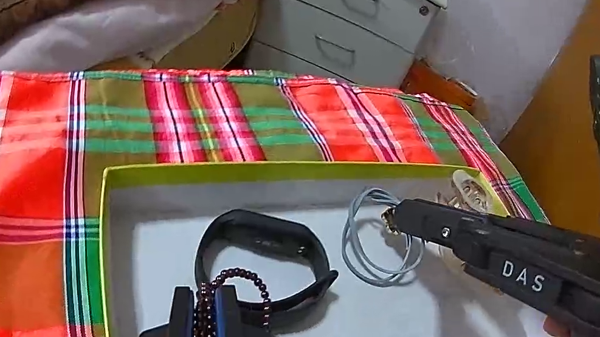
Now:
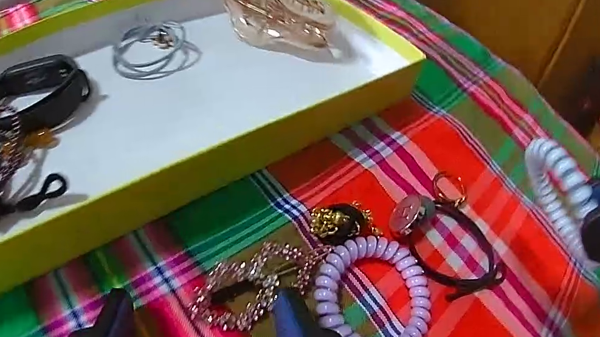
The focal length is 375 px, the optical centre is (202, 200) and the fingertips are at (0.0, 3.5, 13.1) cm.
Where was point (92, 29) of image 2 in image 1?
[324, 189]
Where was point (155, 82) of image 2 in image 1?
[382, 294]
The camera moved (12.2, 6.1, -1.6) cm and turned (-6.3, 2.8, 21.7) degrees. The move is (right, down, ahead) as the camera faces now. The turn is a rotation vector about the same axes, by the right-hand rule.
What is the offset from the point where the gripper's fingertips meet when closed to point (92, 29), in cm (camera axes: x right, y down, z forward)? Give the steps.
Same point in image 1: (324, 189)
Lens distortion: too large to triangulate
Depth ≈ 22.2 cm
Right of the camera ≈ -7.3 cm
Down from the camera ≈ -11.4 cm
From the fingertips = (right, down, depth) - fingertips = (-7.3, -11.4, 22.2) - (0.0, 3.5, 13.1) = (-7.3, -14.9, 9.1) cm
Between the fingers? no
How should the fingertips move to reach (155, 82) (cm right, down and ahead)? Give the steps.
Same point in image 1: (382, 294)
Lens distortion: too large to triangulate
Depth ≈ 20.6 cm
Right of the camera ≈ -2.7 cm
Down from the camera ≈ -6.8 cm
From the fingertips = (right, down, depth) - fingertips = (-2.7, -6.8, 20.6) - (0.0, 3.5, 13.1) = (-2.7, -10.3, 7.5) cm
Between the fingers? no
